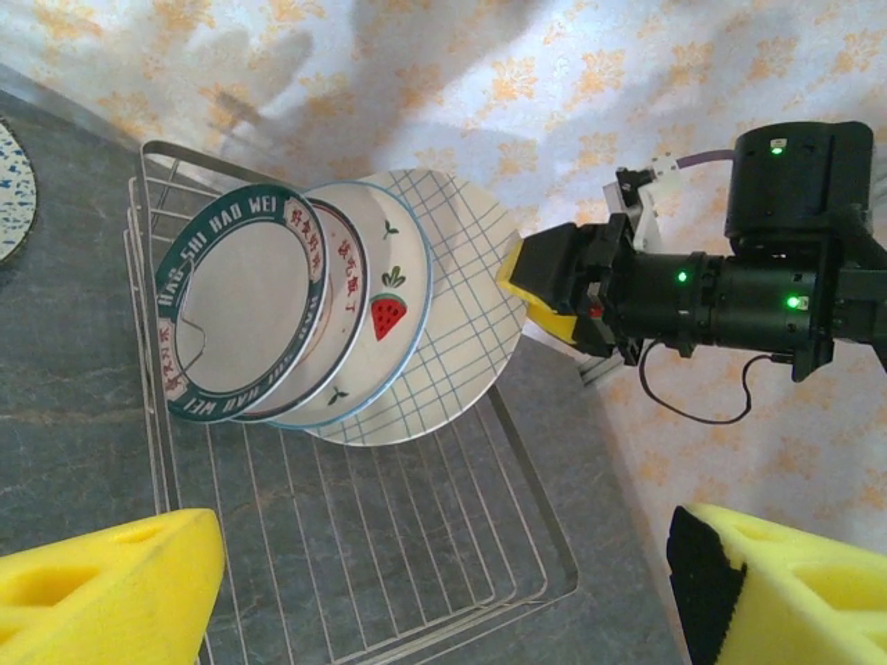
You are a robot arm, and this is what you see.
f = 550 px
Which way the dark-rimmed plate at pixel x=236, y=305 moves to reach the white red-fruit plate at pixel x=381, y=298, left or right in the image: right.
If the beige plaid plate at pixel x=444, y=347 were picked up and set down at the dark-rimmed plate at pixel x=236, y=305, it would have traveled across the image to the left.
